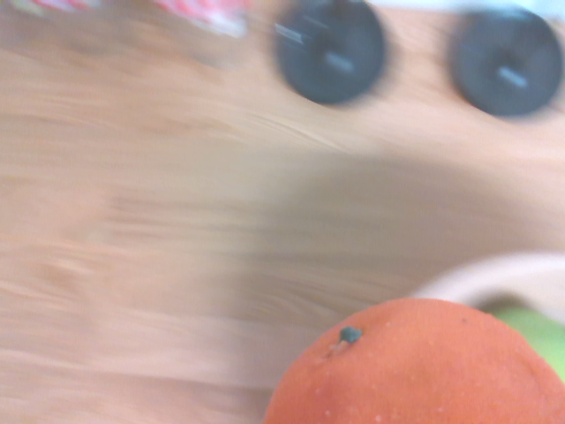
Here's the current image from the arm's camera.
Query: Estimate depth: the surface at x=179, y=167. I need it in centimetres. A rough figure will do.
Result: roughly 47 centimetres
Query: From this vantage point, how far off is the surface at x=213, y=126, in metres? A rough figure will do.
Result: roughly 0.47 metres
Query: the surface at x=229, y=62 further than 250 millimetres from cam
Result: yes
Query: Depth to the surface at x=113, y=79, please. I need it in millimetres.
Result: roughly 477 millimetres
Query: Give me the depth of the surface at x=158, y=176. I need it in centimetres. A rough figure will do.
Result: roughly 46 centimetres
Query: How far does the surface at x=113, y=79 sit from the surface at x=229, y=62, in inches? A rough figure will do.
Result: roughly 4 inches
